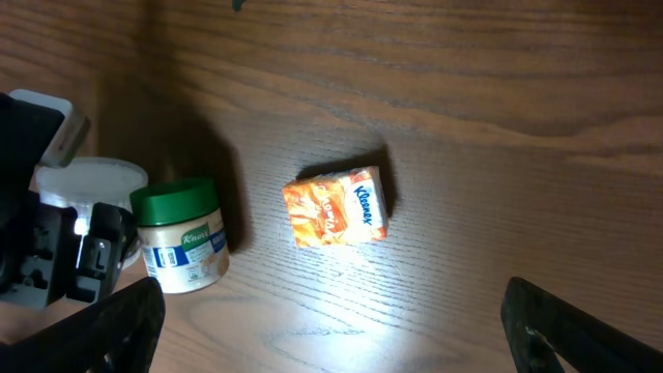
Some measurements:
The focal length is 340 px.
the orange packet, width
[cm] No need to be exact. About 5 centimeters
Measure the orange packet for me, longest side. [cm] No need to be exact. About 7 centimeters
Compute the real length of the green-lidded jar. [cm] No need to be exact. About 9 centimeters
